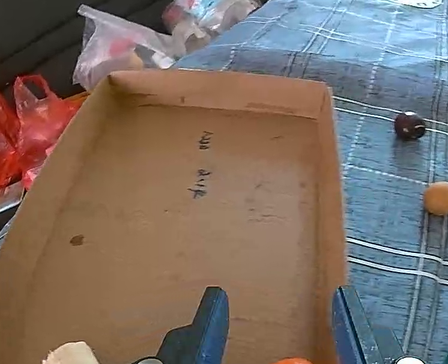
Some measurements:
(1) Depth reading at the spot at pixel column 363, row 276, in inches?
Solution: 8.6 in
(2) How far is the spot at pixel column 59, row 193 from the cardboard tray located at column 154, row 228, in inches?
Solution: 3.3 in
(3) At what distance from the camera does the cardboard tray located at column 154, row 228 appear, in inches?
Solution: 9.9 in
